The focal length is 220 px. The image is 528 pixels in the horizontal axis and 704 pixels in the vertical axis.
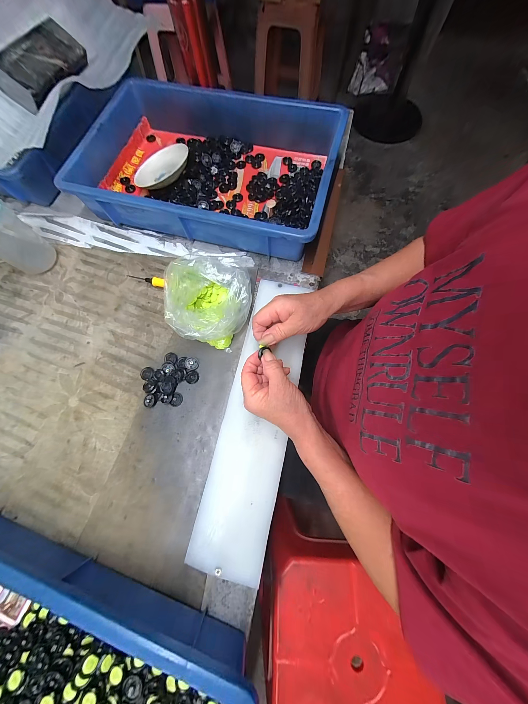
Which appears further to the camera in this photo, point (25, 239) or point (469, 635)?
point (25, 239)

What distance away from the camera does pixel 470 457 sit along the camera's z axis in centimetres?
14.3

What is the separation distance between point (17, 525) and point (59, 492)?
49 millimetres

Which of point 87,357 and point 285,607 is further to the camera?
point 285,607

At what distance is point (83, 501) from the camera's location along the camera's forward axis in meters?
0.293

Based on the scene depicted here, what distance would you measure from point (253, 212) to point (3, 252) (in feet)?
1.448

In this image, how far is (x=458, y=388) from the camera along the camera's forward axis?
0.515 feet

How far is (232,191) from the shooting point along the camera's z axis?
42.9cm

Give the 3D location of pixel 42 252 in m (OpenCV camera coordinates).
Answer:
(-0.396, -0.177, 0.397)

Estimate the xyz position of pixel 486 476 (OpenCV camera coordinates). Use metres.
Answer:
(0.134, 0.075, 0.134)

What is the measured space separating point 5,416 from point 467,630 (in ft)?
1.781

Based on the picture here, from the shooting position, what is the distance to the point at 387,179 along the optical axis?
1203 millimetres

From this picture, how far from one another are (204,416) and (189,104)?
1.907ft

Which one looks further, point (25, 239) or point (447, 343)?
point (25, 239)

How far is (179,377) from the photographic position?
1.098 feet

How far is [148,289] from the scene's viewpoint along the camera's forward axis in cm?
38.5

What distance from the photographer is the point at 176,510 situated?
0.947ft

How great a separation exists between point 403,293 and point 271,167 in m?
0.389

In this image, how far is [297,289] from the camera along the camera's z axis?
370 millimetres

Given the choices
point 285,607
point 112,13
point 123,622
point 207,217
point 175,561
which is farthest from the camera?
point 112,13

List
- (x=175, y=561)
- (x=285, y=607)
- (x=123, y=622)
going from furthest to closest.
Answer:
(x=285, y=607) > (x=175, y=561) > (x=123, y=622)

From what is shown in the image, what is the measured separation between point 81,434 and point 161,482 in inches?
5.33

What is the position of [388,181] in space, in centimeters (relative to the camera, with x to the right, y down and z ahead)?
(66.8, -91.7, 119.6)
